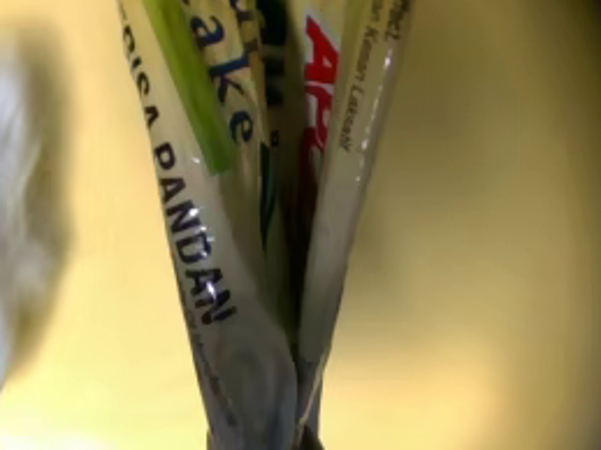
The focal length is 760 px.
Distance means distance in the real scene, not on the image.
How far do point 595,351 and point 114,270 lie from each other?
0.113 meters

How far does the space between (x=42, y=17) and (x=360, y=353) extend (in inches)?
4.15

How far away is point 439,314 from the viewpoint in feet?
0.562

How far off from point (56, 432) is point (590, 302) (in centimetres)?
12.8

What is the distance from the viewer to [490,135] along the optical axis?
0.169 metres

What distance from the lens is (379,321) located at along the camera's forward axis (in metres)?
0.174

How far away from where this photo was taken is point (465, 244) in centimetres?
17.0

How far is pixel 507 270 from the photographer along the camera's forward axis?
17.0cm

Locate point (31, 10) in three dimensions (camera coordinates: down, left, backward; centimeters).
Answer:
(-4.8, 6.1, -16.6)

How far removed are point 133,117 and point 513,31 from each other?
0.088 m

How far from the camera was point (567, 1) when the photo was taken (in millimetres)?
172

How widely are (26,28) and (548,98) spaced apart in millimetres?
119

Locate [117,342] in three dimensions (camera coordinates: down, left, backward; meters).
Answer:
(0.028, 0.044, -0.177)

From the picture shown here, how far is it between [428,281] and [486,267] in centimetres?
1.3

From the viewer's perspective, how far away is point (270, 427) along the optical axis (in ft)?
0.268

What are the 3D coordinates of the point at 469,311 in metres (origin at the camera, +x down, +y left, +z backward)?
(0.019, -0.037, -0.170)

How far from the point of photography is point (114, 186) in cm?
17.5

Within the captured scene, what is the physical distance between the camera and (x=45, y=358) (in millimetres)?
176
